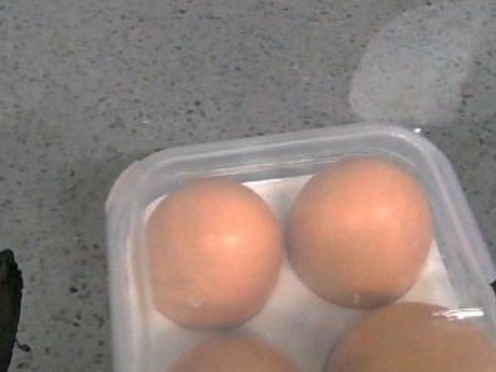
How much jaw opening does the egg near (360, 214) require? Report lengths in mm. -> about 39 mm
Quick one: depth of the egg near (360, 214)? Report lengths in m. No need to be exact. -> about 0.16 m
